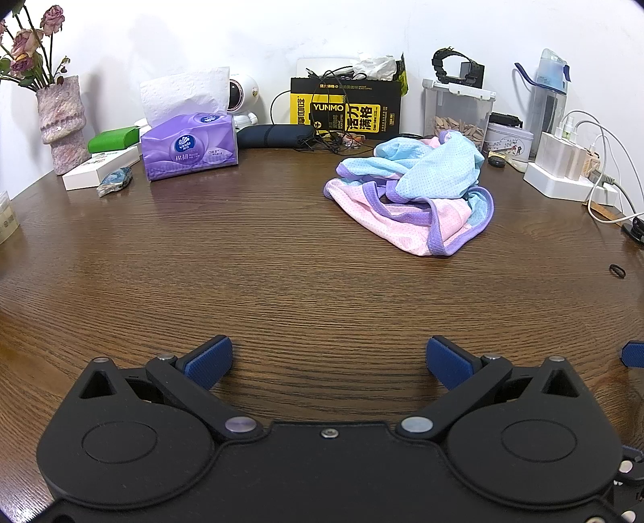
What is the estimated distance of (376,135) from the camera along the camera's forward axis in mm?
489

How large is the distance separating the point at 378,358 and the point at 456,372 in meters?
0.053

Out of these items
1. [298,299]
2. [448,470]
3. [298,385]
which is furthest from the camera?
[298,299]

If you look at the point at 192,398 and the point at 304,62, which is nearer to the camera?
the point at 192,398

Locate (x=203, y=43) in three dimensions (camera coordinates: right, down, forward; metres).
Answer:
(-0.259, -0.456, 0.453)

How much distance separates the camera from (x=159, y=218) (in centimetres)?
27.2

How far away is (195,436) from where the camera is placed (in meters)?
0.050

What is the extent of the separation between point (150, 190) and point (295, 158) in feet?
0.670

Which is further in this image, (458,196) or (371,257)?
(458,196)

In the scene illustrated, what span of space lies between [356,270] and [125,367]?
0.164 m

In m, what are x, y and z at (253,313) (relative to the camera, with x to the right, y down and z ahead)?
(-0.045, 0.029, 0.176)

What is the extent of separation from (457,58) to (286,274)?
511mm

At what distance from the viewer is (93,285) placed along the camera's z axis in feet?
0.622

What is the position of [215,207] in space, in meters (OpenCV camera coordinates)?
(-0.115, -0.059, 0.286)

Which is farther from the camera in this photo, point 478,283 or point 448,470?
point 478,283

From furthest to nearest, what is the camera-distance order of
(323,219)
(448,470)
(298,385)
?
(323,219), (298,385), (448,470)

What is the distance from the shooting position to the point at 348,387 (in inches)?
5.43

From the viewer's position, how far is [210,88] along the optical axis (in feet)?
1.098

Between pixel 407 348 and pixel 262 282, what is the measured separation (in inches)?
4.03

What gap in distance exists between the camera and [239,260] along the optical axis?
21.7cm

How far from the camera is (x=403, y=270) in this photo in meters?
0.208

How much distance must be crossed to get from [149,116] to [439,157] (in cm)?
37.9

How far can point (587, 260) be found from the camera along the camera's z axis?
22.0 cm
